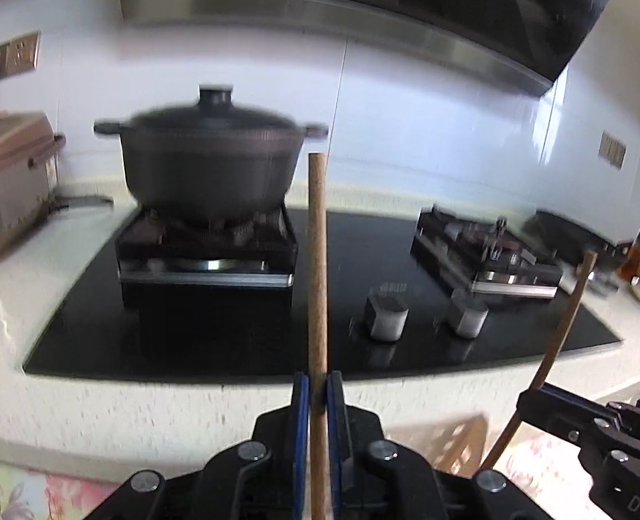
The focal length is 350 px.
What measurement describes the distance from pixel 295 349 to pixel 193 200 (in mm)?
188

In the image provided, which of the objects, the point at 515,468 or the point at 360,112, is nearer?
the point at 515,468

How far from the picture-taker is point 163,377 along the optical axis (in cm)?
24.7

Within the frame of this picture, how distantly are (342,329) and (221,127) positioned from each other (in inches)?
9.25

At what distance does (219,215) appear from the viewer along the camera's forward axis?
369 mm

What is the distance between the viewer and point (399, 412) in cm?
25.6

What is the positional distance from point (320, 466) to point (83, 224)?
1.939 feet

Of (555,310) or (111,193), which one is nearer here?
(555,310)

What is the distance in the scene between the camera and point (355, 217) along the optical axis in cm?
67.6

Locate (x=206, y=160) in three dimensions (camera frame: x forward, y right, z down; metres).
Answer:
(0.321, -0.111, -0.100)

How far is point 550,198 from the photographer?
0.882 m

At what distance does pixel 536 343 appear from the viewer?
371 mm

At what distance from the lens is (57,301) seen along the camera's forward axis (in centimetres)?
30.9

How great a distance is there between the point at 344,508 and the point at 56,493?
1.072ft

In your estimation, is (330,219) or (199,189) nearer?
(199,189)

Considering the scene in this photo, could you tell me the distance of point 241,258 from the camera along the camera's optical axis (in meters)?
0.390

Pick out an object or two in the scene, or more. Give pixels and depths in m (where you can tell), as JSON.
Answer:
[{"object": "black gas hob", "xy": [217, 322], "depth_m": 0.325}, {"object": "brown chopstick", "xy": [316, 265]}]

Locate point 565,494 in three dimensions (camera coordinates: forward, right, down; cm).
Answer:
(25.9, 29.4, 26.4)
